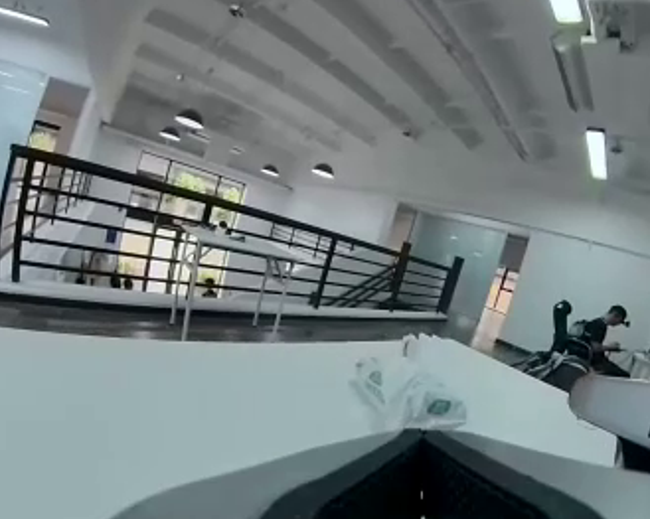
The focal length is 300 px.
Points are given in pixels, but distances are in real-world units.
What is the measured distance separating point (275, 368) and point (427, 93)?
14.100 feet

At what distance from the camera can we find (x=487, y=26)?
6.992ft

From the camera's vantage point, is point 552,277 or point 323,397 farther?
point 552,277

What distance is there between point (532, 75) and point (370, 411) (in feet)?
11.993

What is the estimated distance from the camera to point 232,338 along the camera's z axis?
2.158 meters

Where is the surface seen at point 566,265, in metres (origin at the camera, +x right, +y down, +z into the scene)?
(3.365, 0.019, 3.316)

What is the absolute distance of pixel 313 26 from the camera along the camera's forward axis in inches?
127.60

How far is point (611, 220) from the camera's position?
9.721ft

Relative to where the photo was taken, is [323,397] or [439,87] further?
[439,87]

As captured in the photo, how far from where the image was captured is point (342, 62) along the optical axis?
12.557ft

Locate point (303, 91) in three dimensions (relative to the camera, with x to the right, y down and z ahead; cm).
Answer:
(-45.2, -271.4, 469.7)

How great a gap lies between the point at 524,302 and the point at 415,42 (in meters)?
3.730

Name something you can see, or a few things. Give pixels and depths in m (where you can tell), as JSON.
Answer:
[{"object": "pack", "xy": [407, 395], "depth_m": 0.331}, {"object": "black railing", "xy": [176, 222]}]

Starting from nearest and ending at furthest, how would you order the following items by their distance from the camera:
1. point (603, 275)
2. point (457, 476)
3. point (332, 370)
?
1. point (457, 476)
2. point (332, 370)
3. point (603, 275)

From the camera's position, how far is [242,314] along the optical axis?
8.419 feet

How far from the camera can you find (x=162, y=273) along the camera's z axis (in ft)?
10.721

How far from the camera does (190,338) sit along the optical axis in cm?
199.1

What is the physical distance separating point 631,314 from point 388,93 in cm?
477.6
